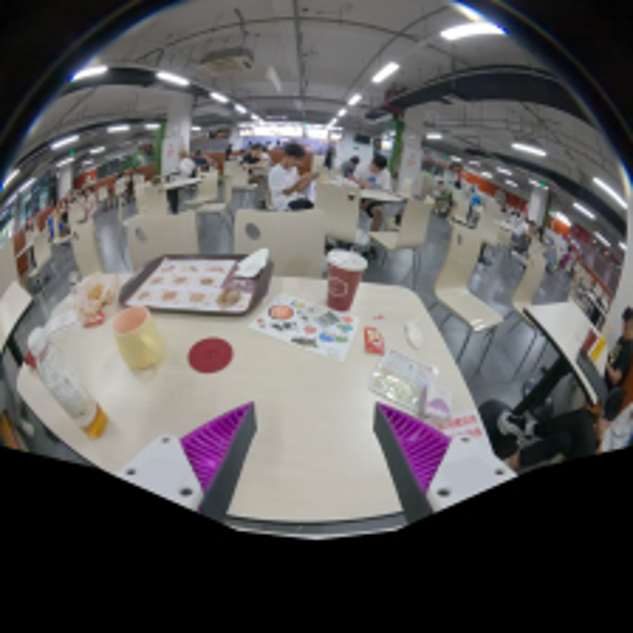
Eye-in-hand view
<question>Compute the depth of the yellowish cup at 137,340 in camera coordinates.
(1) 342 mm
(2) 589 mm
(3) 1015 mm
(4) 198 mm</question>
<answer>1</answer>
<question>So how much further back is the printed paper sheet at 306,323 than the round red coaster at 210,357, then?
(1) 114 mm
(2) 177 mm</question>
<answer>1</answer>
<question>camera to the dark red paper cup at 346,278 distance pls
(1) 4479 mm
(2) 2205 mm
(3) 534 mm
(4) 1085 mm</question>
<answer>3</answer>
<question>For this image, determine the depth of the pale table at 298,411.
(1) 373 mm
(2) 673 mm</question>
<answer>1</answer>
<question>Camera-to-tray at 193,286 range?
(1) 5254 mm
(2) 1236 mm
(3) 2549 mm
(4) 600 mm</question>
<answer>4</answer>
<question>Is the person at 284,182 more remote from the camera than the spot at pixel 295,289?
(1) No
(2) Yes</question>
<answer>2</answer>
